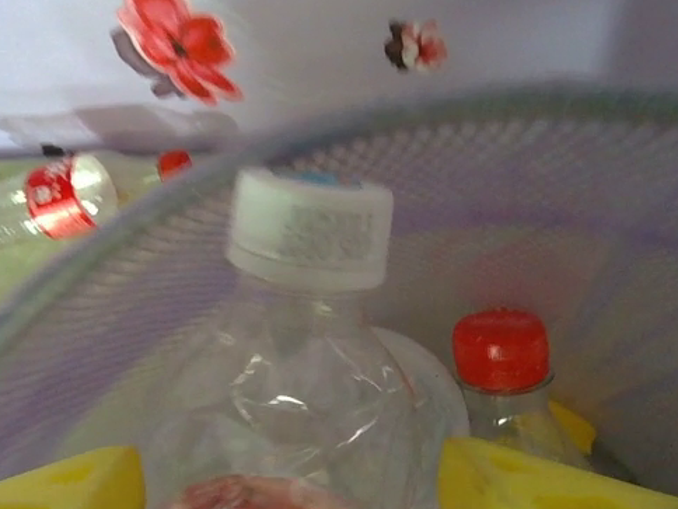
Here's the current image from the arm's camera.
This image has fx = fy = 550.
**Question:** The bin at (612, 226) sits toward which compass direction, west or east, if this photo was taken with the camera level and looking south?
**Answer:** west

**Question:** If air were blown at the red-capped bottle at (500, 352) from the outside inward toward the photo's middle, which way would the red-capped bottle at (500, 352) be pushed, right or left?
**Answer:** left

**Question:** When the bin at (612, 226) is dragged toward the photo's centre, which side of it leads, right or left?
**Answer:** left

**Question:** Suppose the image is mirrored so that its left and right trade places. Is the red-capped bottle at (500, 352) then on the left or right side?
**Answer:** left

